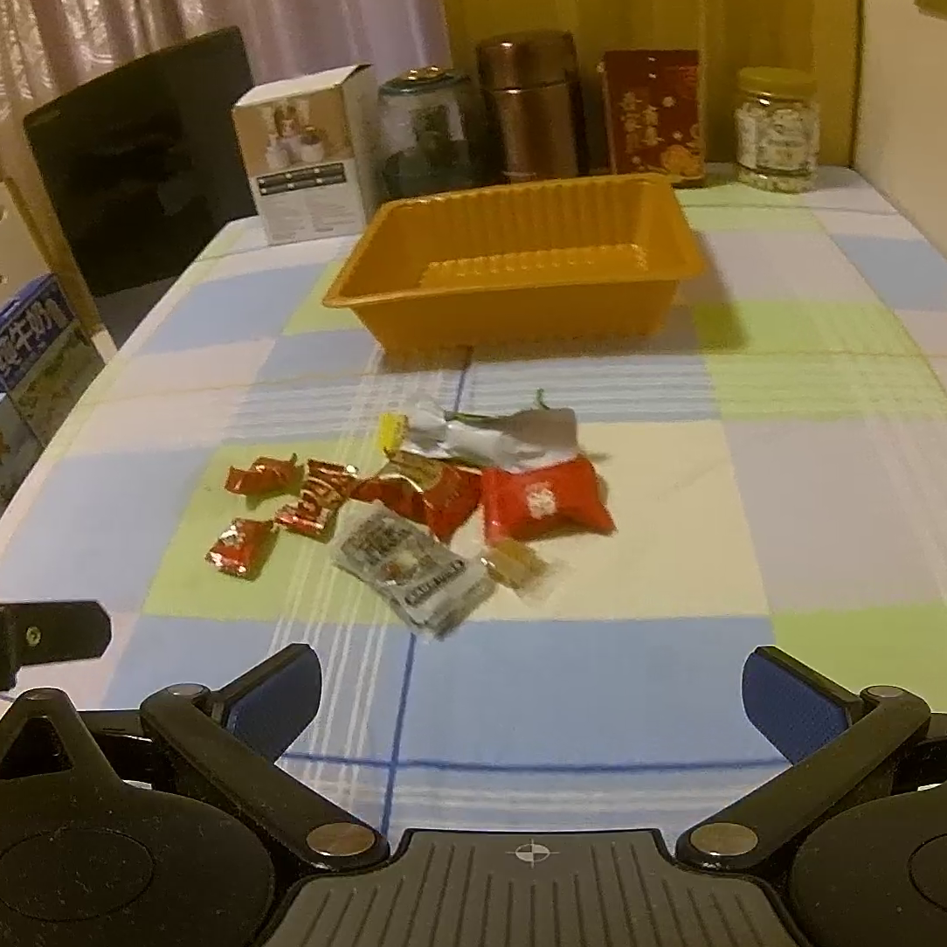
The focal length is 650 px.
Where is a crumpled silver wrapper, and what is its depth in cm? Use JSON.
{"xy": [499, 432], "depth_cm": 37.1}
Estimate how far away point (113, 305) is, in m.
0.947
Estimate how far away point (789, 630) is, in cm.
28.5
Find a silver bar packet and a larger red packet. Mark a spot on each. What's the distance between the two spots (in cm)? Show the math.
Silver bar packet: pixel (410, 567), depth ≈ 31.5 cm
Larger red packet: pixel (542, 500), depth ≈ 33.2 cm
Gap in the image plane ≈ 7.3 cm
Depth gap = 33.2 - 31.5 = 1.7 cm
Distance = sqrt(gap in the image plane^2 + depth gap^2) = sqrt(7.3^2 + 1.7^2) = 7.5 cm
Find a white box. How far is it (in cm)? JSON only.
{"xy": [305, 152], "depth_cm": 60.4}
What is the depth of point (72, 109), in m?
0.677
